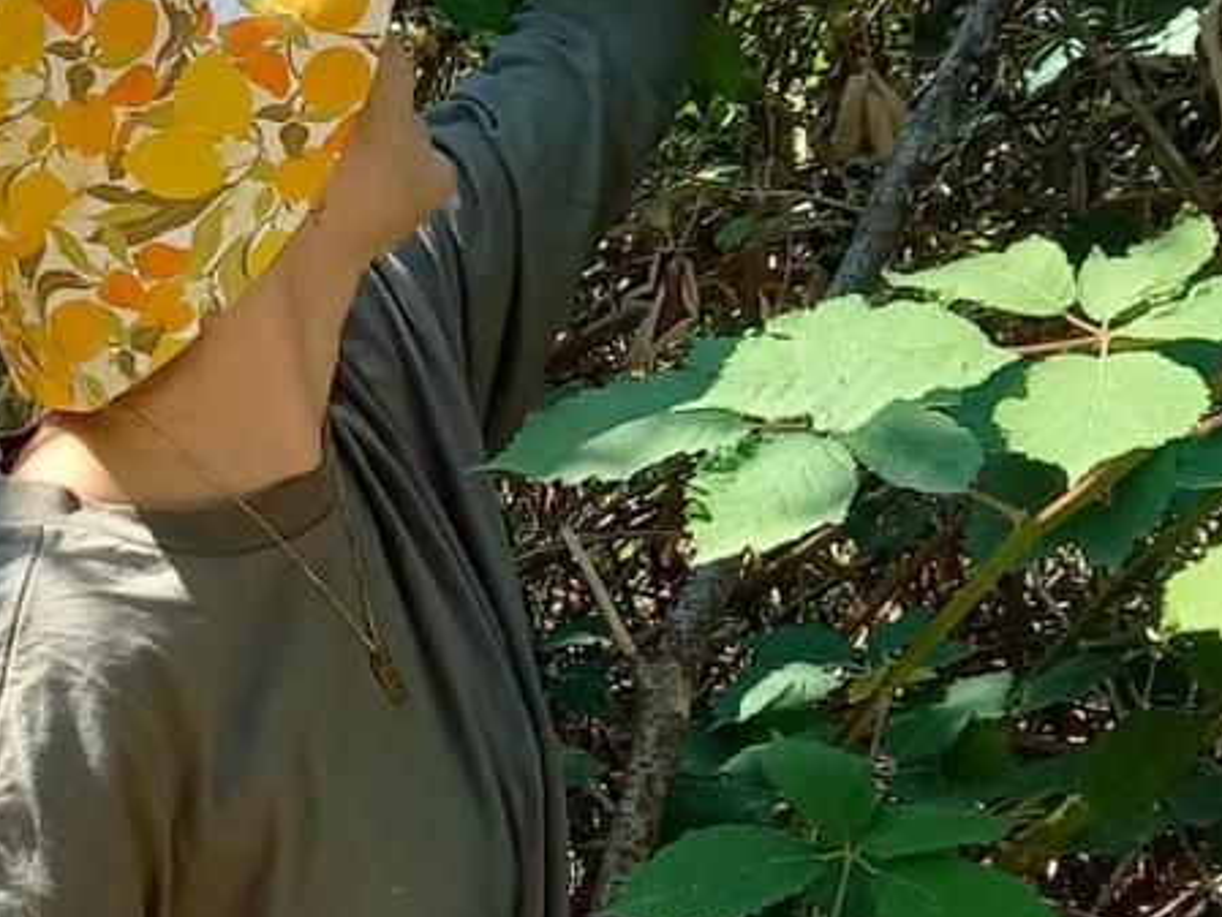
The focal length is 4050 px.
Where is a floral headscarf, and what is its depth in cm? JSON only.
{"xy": [123, 72], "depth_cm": 169.8}
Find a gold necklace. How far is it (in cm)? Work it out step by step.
Location: (306, 567)
Endpoints: (129, 401), (406, 697)
Apparent size = √((406 − 129)² + (697 − 401)²) = 405 px
Actual size ≈ 18.2 cm
Distance from the camera = focal length × actual size / apparent size = 4050 × 18.2 / 405 = 182.0 cm
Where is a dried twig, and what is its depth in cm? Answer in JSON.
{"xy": [717, 591], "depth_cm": 190.1}
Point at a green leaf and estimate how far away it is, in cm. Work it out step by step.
Location: (853, 363)
Endpoints: (714, 382), (997, 344)
Apparent size = √((997 − 714)² + (382 − 344)²) = 286 px
Actual size ≈ 10.8 cm
Distance from the camera = focal length × actual size / apparent size = 4050 × 10.8 / 286 = 152.9 cm
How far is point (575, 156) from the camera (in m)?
2.02
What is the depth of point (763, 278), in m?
2.26
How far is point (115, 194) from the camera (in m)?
1.71
